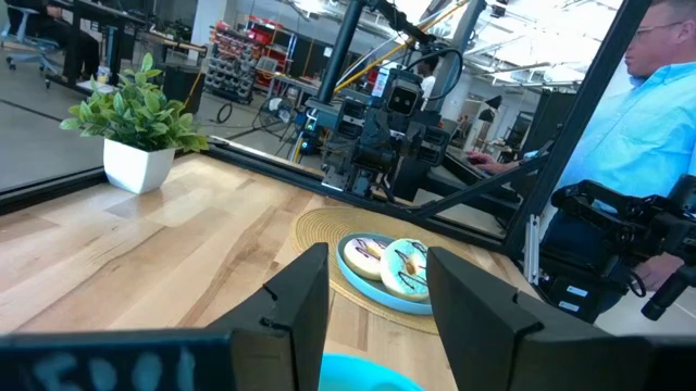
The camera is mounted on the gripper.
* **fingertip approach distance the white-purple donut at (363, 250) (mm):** 301
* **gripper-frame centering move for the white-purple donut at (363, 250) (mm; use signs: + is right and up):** [5, -159]
